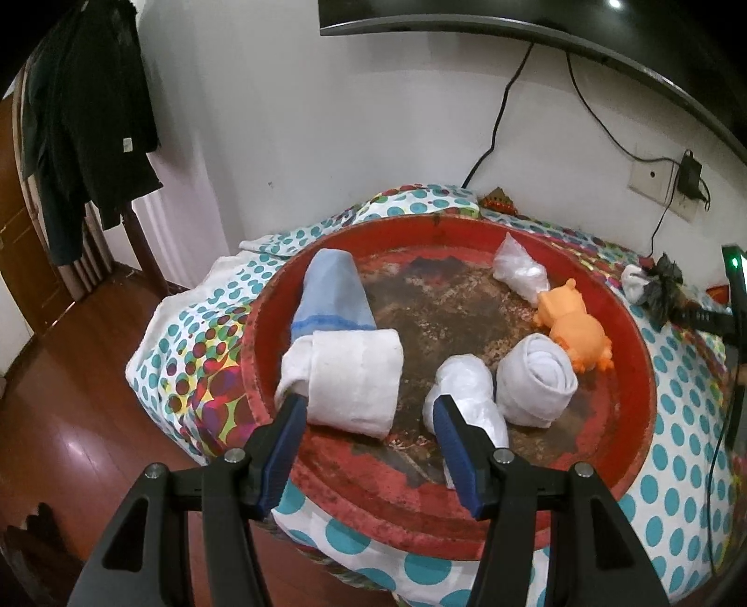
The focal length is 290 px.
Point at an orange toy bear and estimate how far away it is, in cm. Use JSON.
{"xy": [577, 331], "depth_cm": 16.8}
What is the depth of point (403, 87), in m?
0.356
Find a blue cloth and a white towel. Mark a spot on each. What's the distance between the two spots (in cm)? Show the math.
Blue cloth: at (333, 300), depth ≈ 20.1 cm
White towel: at (348, 374), depth ≈ 14.5 cm
Offset across the image ≈ 4.5 cm
Depth offset = 20.1 - 14.5 = 5.6 cm
Distance = √(offset across the image² + depth offset²) = √(4.5² + 5.6²) = 7.2 cm
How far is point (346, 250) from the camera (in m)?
0.291
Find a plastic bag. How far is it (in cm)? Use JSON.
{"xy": [514, 266], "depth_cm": 24.2}
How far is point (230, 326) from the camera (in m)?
0.376
